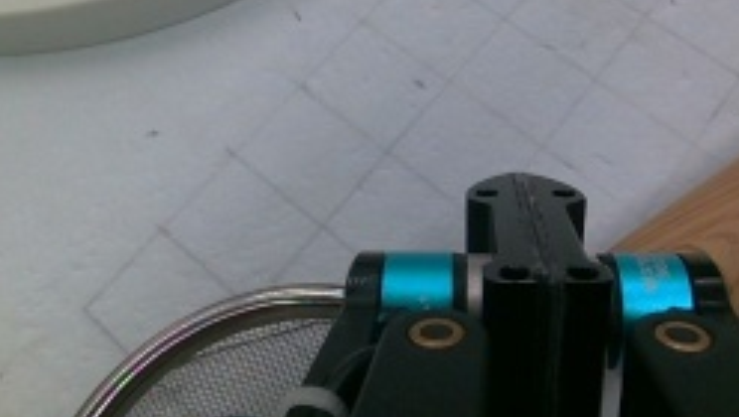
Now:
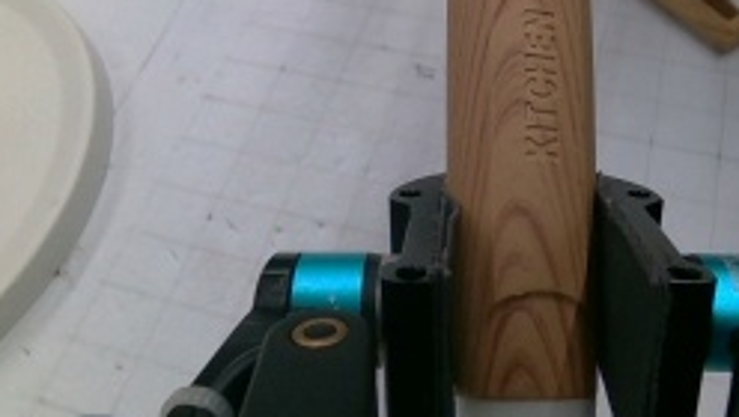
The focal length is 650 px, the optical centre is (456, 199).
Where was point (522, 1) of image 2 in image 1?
moved
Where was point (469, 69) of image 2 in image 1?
moved
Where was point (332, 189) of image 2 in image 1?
out of view
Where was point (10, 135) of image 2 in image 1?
out of view
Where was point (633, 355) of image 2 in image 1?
on the gripper
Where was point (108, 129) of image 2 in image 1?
out of view
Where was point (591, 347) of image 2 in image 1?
on the gripper
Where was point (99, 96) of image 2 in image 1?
out of view
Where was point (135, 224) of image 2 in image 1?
out of view
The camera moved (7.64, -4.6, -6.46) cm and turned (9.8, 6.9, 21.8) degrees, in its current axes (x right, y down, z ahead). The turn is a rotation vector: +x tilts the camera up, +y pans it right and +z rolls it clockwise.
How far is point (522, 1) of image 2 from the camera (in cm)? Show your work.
In image 1: it moved, so can't triangulate
Depth ≈ 8.7 cm
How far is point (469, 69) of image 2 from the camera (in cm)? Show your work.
In image 1: it moved, so can't triangulate
Depth ≈ 8.7 cm
